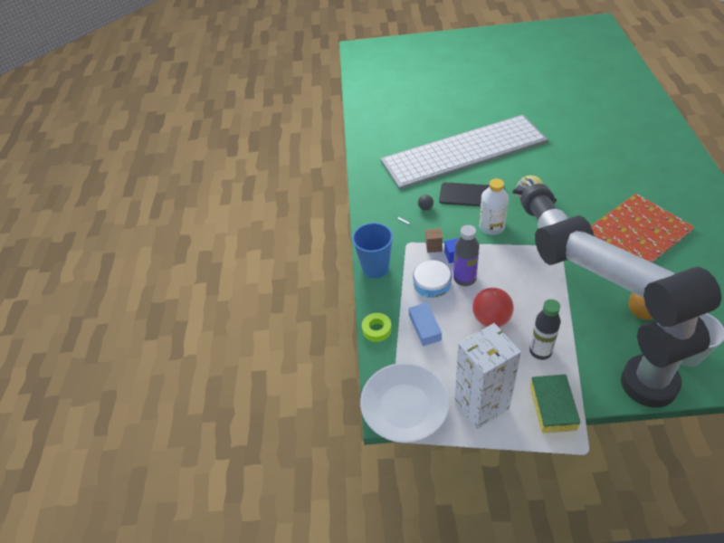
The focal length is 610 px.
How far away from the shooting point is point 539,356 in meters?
1.19

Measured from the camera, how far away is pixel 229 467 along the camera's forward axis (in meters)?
1.87

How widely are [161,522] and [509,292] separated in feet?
4.03

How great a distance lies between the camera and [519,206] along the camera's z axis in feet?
4.88

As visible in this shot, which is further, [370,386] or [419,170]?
[419,170]

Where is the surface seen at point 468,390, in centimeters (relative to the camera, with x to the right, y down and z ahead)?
(18.6, 20.8, 106.3)

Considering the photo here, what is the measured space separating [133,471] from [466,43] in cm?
173.8

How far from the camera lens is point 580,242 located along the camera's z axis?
3.612 feet

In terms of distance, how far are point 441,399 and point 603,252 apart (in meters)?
0.40

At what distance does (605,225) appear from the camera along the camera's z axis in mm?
1405

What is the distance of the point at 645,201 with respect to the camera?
1.45 metres

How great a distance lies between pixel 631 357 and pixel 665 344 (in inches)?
8.18

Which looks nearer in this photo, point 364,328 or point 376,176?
point 364,328

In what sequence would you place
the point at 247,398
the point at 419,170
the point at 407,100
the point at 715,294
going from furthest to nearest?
1. the point at 247,398
2. the point at 407,100
3. the point at 419,170
4. the point at 715,294

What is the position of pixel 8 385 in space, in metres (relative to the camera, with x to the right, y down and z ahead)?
(-1.245, 0.400, 2.140)

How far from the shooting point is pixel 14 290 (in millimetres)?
2438

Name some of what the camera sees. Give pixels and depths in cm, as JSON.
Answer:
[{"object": "keyboard", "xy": [462, 151], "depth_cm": 161.7}, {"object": "block", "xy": [424, 324], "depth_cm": 124.3}, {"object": "plate", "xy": [404, 402], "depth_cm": 115.7}, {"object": "bottle", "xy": [546, 330], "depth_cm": 112.5}]

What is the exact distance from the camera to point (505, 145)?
1.62 meters
